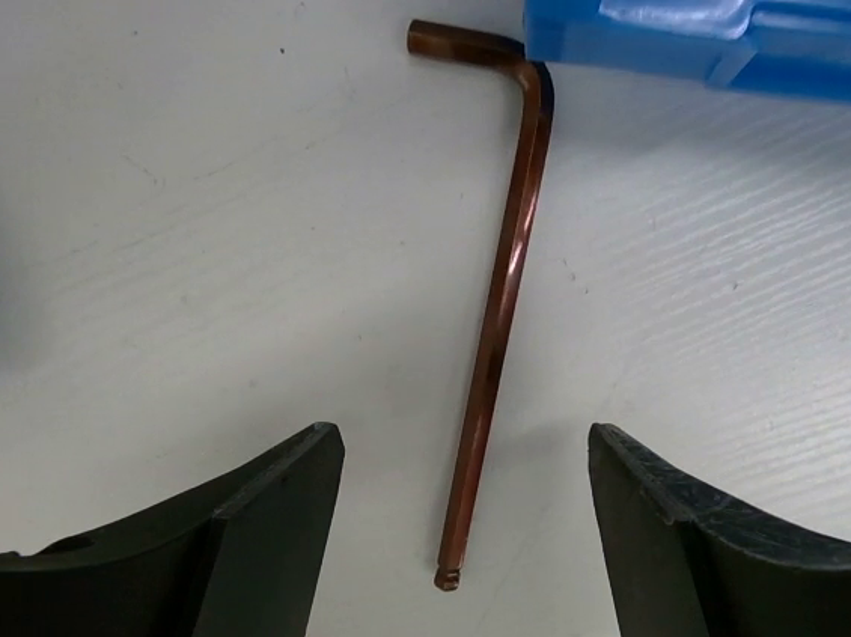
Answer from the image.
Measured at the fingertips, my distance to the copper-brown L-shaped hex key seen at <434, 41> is 10.0cm.
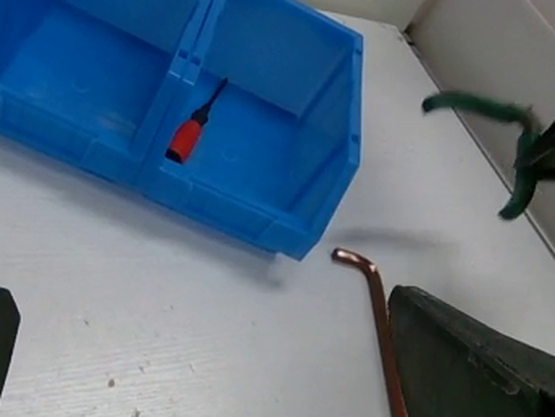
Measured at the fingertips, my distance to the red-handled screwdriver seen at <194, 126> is 43.9cm.
